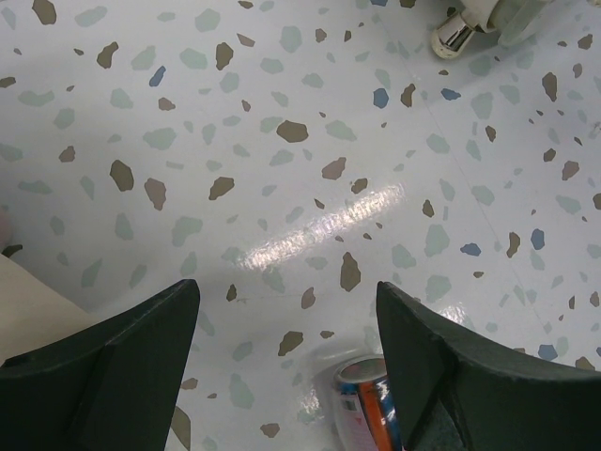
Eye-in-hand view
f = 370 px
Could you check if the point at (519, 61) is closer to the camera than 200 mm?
No
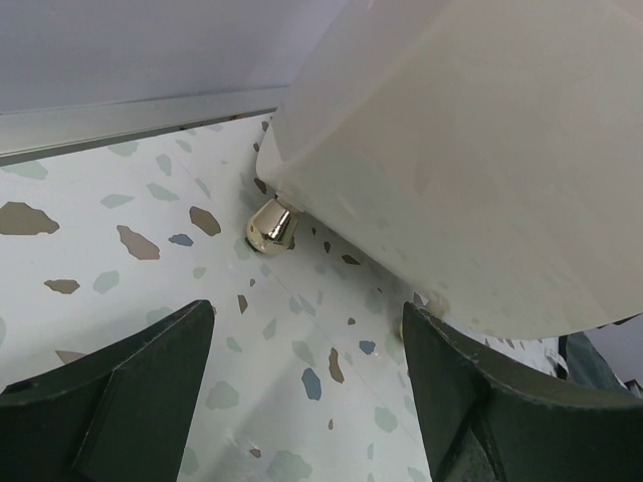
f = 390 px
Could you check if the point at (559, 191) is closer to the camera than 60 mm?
No
